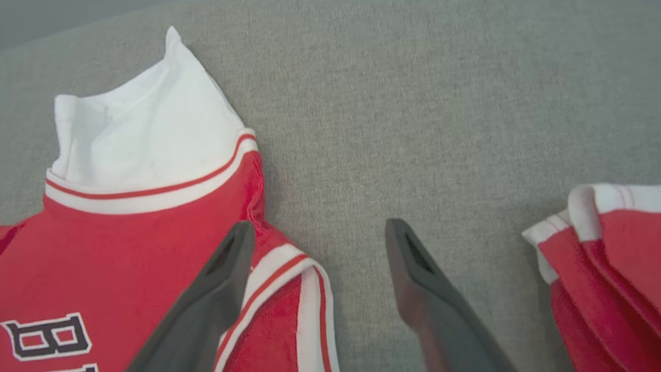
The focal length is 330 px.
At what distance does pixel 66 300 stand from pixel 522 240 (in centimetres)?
27.3

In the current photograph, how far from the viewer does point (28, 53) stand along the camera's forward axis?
281 mm

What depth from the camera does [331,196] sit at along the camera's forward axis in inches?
7.81

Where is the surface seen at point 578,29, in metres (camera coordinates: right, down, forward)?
(0.156, -0.099, 0.220)

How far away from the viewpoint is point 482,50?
0.220 m

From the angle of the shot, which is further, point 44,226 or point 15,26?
point 15,26

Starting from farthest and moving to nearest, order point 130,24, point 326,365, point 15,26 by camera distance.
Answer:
point 15,26 → point 130,24 → point 326,365

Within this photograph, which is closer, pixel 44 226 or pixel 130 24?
pixel 44 226

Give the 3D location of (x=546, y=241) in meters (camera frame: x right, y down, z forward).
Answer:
(0.098, 0.025, 0.156)

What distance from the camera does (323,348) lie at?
174 mm

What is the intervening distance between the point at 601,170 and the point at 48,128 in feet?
1.223

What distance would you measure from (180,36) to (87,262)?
0.181 m

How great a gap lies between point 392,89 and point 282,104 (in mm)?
71

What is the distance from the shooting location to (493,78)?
213 millimetres

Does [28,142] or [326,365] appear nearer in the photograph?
[326,365]

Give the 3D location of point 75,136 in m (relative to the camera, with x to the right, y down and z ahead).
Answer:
(-0.171, -0.033, 0.209)

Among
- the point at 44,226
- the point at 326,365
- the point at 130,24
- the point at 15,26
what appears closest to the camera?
the point at 326,365

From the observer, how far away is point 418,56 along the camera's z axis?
0.223m

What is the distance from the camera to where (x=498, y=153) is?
0.649 ft

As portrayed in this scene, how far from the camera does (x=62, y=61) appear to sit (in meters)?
0.268

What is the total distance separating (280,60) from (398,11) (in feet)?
0.289

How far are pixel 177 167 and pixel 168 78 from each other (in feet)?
0.222

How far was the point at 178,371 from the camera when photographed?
5.9 centimetres
